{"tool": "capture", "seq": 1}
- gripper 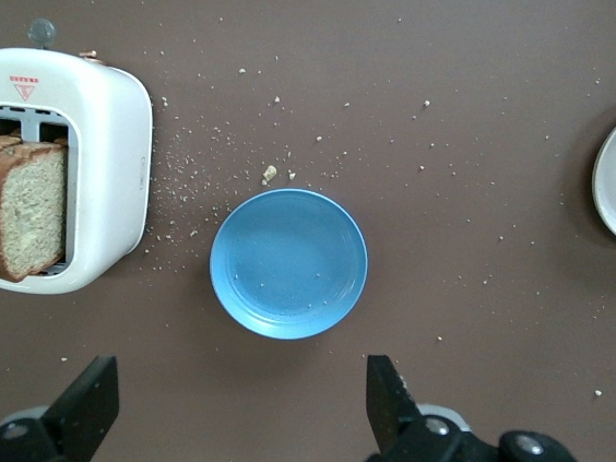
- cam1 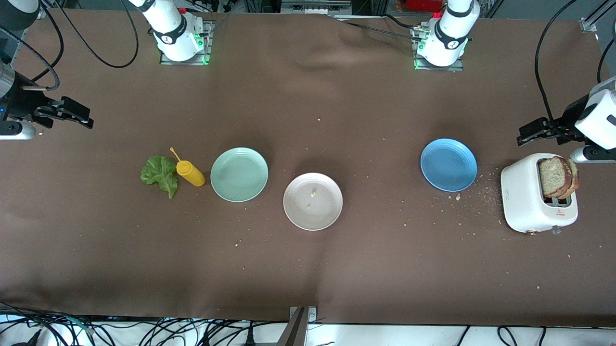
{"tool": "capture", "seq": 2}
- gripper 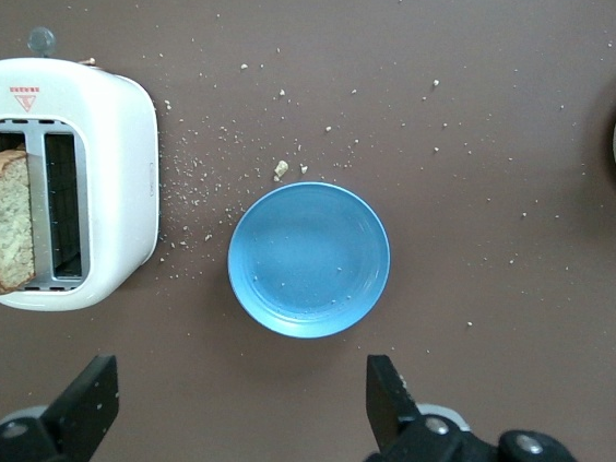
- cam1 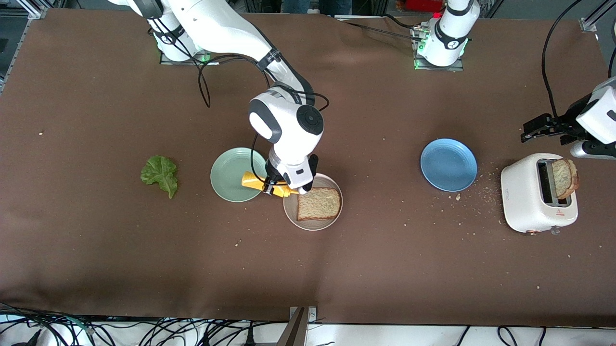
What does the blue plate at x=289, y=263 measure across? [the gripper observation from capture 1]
7.8 in
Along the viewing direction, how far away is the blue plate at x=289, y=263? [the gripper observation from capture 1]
It's 21.8 in away.
